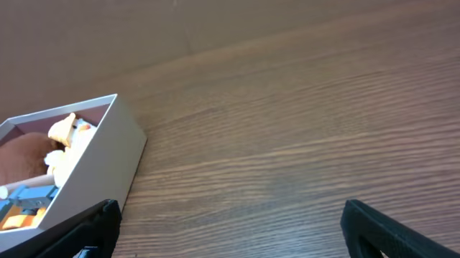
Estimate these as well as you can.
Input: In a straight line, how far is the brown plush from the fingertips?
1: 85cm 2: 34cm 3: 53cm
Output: 2
